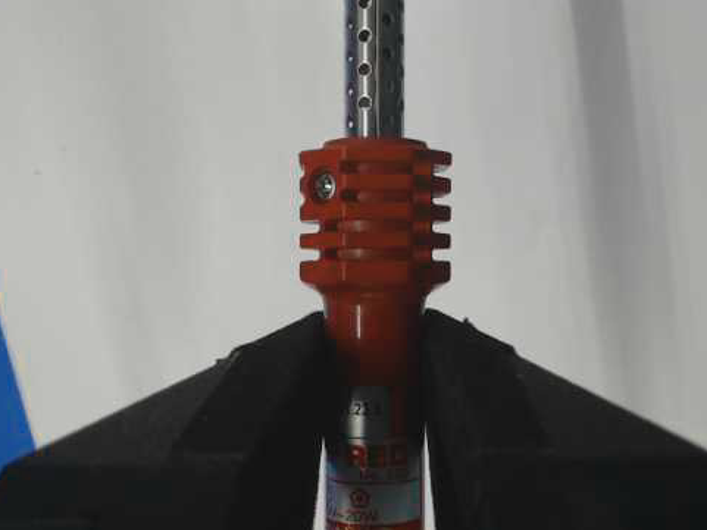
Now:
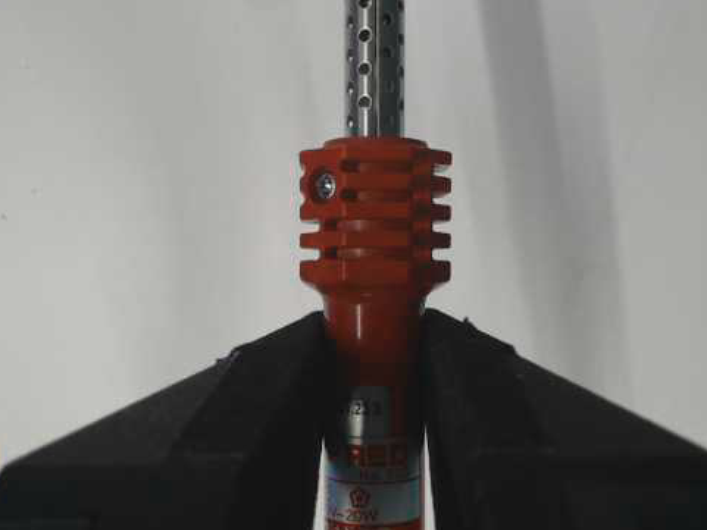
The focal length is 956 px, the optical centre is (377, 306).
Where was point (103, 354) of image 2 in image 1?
[122, 296]
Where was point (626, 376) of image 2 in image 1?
[582, 316]
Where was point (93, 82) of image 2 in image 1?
[116, 56]
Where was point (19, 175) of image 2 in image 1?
[52, 136]
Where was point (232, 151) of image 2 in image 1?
[234, 115]
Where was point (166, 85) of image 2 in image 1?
[178, 58]
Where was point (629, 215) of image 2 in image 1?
[578, 170]
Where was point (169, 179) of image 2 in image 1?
[180, 140]
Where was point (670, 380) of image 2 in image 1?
[621, 320]
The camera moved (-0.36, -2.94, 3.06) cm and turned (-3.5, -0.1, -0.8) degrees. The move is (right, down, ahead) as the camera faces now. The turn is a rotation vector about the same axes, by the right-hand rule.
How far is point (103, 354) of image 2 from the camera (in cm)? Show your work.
In image 1: (122, 296)
Lens distortion: small
Corrected for the turn = (122, 296) rotated by (3.5, 0.1, 0.8) degrees = (124, 234)
Parallax in y = 234 - 354 = -120 px
Pixels from centre = 234 - 306 = -72 px
Depth = (focal length × move down - pixels from centre × move ahead) / parallax = (956 × (-2.94) - (-72) × 3.06) / (-120) = (-2810.64 - (-220.32)) / (-120) = -2590.32 / (-120) = 21.6 cm
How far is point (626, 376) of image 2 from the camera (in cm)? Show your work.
In image 1: (582, 316)
Lens distortion: small
Corrected for the turn = (582, 316) rotated by (3.5, 0.1, 0.8) degrees = (584, 260)
Parallax in y = 260 - 376 = -116 px
Pixels from centre = 260 - 306 = -46 px
Depth = (focal length × move down - pixels from centre × move ahead) / parallax = (956 × (-2.94) - (-46) × 3.06) / (-116) = (-2810.64 - (-140.76)) / (-116) = -2669.88 / (-116) = 23.0 cm
